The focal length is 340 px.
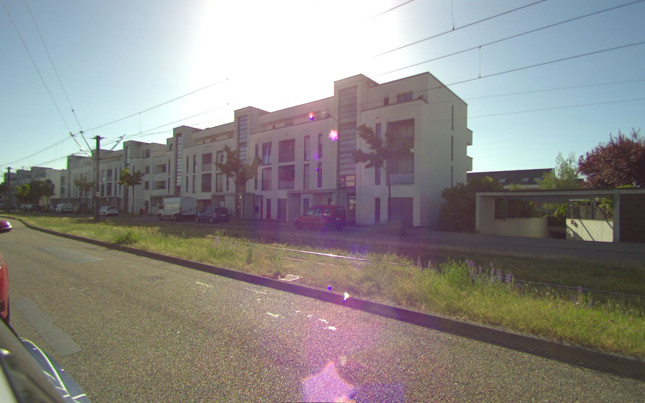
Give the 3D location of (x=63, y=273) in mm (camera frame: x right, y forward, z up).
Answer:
(-5497, 7258, -1535)

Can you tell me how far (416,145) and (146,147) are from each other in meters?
52.5

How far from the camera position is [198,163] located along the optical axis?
154 feet

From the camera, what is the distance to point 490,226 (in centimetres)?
2210

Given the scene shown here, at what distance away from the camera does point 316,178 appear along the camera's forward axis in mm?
32997

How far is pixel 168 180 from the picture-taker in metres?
52.7

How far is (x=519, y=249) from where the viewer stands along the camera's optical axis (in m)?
13.6

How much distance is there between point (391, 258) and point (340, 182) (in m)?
21.6

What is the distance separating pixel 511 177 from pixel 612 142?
4845 centimetres

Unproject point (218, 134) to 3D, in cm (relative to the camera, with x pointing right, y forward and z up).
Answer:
(-1372, 4646, 886)

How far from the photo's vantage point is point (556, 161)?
50.1 metres

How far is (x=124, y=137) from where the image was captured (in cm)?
2899

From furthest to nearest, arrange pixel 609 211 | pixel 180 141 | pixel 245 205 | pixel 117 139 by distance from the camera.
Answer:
pixel 180 141 → pixel 245 205 → pixel 117 139 → pixel 609 211

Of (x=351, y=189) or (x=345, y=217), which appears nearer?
(x=345, y=217)

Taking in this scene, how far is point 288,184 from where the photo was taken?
35.6m

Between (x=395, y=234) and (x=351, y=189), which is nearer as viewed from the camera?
(x=395, y=234)

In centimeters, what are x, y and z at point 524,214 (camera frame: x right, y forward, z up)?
(1813, 2931, -120)

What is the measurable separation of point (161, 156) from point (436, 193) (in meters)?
50.6

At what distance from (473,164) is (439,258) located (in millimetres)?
30004

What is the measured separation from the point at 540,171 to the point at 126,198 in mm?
79277

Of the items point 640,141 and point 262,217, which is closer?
point 640,141

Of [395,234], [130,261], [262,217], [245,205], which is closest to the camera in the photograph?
[130,261]

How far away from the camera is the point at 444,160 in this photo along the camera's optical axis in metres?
30.1
